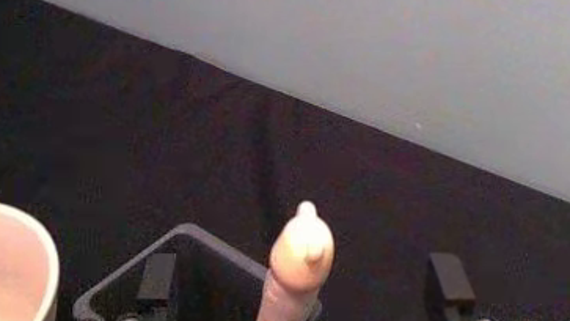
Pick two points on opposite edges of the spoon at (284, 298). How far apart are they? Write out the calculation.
Actual size ≈ 1.4 cm
Opposite edges: (264, 289), (310, 310)
Apparent size = √((310 − 264)² + (310 − 289)²) = 51 px
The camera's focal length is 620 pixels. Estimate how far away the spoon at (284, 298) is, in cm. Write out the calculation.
Distance = focal length × actual size ÷ apparent size = 620 × 1.4 ÷ 51 = 17.0 cm
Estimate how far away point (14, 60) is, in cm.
62.3
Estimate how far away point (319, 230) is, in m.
0.168
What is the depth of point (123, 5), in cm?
67.4
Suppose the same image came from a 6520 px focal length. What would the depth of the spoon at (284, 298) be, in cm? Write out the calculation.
Distance = focal length × actual size ÷ apparent size = 6520 × 1.4 ÷ 51 = 179.0 cm
